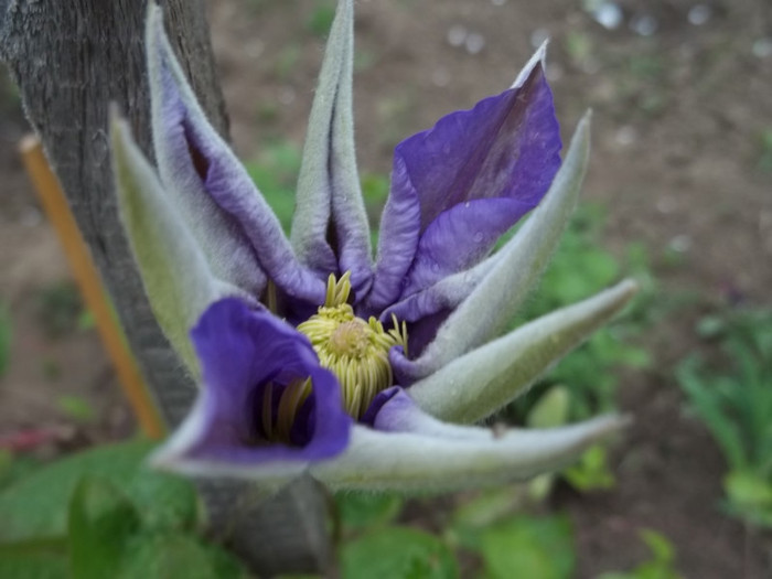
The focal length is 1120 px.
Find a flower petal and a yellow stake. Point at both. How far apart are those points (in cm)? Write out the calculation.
Flower petal: pixel (456, 456), depth ≈ 17.7 cm
Yellow stake: pixel (89, 285), depth ≈ 39.7 cm
Offset in the image plane ≈ 11.9 cm
Depth offset = 39.7 − 17.7 = 22.0 cm
Straight-line distance = √(offset in the image plane² + depth offset²) = √(11.9² + 22.0²) = 25.0 cm
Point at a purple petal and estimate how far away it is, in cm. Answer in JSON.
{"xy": [220, 175], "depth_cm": 20.5}
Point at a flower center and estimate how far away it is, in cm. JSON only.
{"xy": [353, 346], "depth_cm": 21.1}
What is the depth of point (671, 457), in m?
0.520
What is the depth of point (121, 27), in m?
0.212
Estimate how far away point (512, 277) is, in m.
0.196
